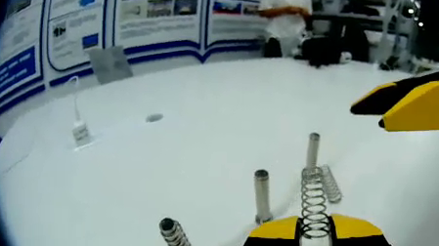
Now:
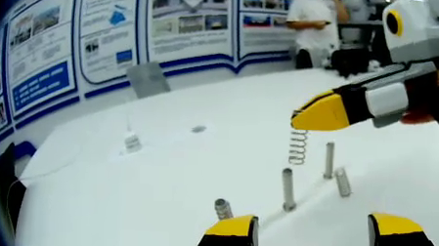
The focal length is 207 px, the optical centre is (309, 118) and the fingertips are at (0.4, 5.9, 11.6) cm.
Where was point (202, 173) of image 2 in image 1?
[154, 172]
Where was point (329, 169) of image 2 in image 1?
[312, 167]
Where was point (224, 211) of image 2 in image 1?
[174, 235]
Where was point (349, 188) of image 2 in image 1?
[338, 191]
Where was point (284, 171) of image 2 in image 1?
[256, 173]
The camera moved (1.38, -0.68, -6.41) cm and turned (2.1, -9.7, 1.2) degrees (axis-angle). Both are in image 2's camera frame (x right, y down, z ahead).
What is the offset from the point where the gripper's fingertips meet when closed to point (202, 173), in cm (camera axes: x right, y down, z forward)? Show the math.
Match in image 1: (154, 172)
Lens distortion: too large to triangulate
Depth ≈ 29.8 cm
Right of the camera ≈ -17.3 cm
Down from the camera ≈ 8.9 cm
From the fingertips = (right, down, depth) - fingertips = (-17.3, 8.9, 29.8) - (0.4, 5.9, 11.6) = (-17.7, 3.0, 18.2) cm
Between the fingers? no
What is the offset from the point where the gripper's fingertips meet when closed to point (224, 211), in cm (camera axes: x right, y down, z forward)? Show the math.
Match in image 1: (174, 235)
Lens distortion: too large to triangulate
Depth ≈ 16.8 cm
Right of the camera ≈ -7.9 cm
Down from the camera ≈ 8.6 cm
From the fingertips = (right, down, depth) - fingertips = (-7.9, 8.6, 16.8) - (0.4, 5.9, 11.6) = (-8.3, 2.7, 5.2) cm
Between the fingers? no
